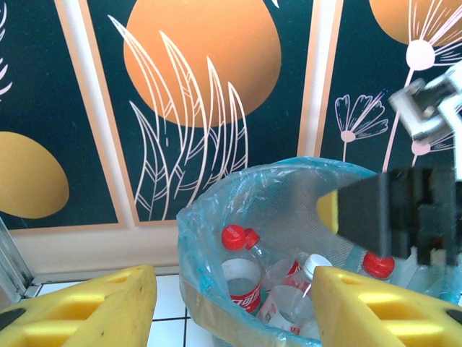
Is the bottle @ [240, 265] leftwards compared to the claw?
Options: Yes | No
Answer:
No
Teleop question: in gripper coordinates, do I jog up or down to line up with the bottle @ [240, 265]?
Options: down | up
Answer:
down
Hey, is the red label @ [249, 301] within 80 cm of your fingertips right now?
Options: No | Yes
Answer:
Yes
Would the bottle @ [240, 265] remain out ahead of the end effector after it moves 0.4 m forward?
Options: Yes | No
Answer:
No
